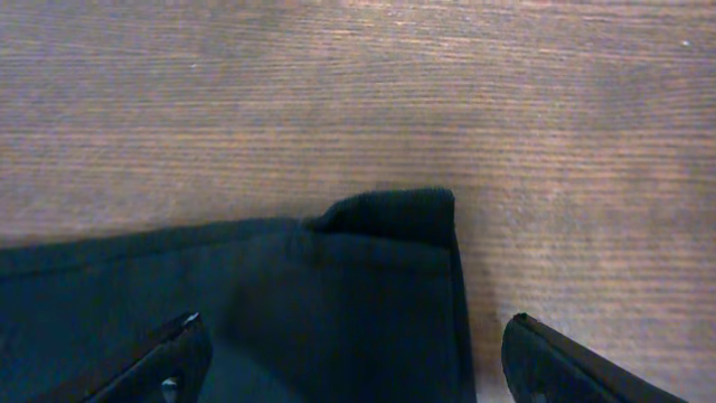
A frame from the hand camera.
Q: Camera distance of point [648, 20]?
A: Around 4.4 in.
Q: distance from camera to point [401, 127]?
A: Around 4.4 in.
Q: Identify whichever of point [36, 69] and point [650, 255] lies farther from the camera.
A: Point [36, 69].
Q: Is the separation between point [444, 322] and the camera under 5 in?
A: Yes.
